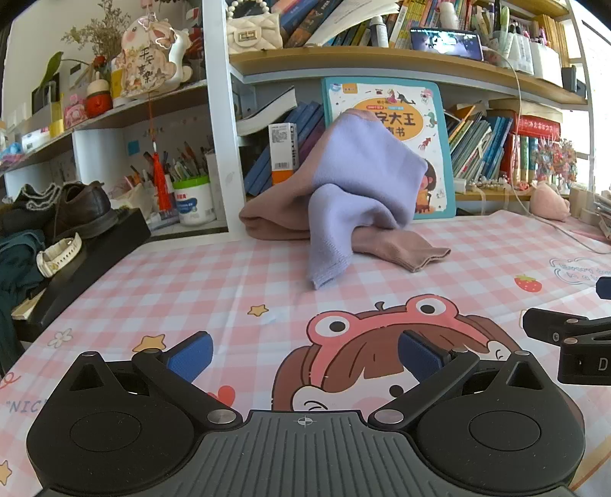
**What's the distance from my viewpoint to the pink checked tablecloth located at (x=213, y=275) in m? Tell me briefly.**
Estimated at 0.35 meters.

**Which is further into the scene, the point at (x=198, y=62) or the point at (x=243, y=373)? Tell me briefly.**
That's the point at (x=198, y=62).

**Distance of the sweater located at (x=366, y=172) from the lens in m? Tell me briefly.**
It's about 0.40 meters away.

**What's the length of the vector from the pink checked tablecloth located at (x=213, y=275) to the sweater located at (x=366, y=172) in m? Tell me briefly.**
0.26 meters or so.

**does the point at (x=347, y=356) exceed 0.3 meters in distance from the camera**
No.

